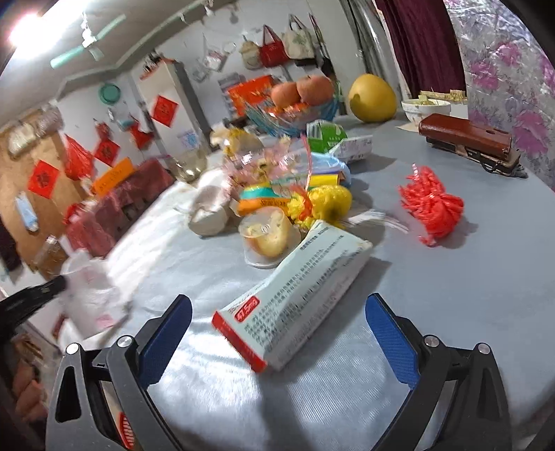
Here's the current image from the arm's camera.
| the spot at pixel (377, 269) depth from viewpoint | 140 mm. |
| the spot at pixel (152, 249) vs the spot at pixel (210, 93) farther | The spot at pixel (210, 93). |
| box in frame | True. |
